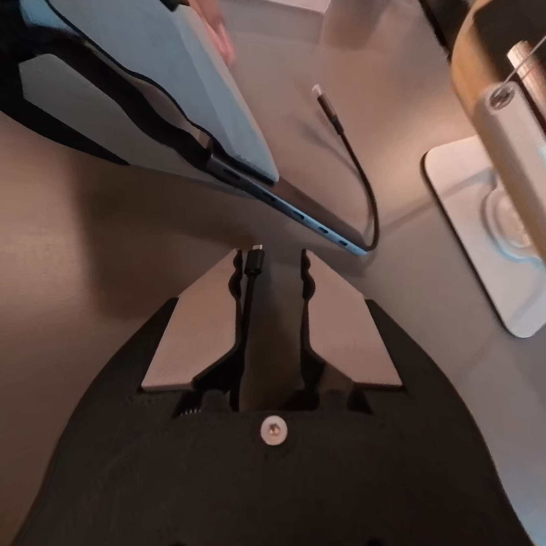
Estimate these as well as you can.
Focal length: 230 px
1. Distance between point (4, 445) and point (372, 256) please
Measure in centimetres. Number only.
26.8
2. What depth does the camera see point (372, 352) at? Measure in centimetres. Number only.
7.2
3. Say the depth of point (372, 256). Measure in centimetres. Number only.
21.0
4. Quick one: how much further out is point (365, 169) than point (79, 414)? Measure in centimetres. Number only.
17.3
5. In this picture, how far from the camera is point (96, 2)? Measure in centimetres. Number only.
6.9
